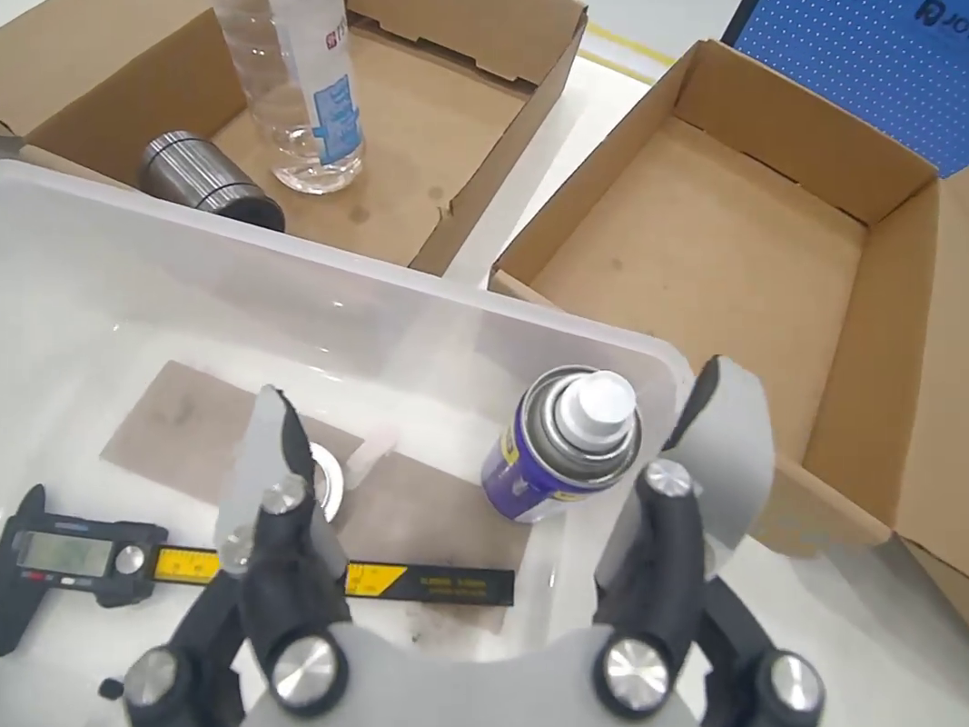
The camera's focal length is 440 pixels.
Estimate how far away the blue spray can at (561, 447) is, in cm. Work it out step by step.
True size ≈ 4.1 cm
Edge pixels: (533, 383), (584, 498)
Apparent size = √((584 - 533)² + (498 - 383)²) = 126 px
Depth = focal length · true size / apparent size = 440 · 4.1 / 126 = 14.3 cm
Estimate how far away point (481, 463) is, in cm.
23.2
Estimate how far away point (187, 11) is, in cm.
27.1
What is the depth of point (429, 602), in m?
0.199
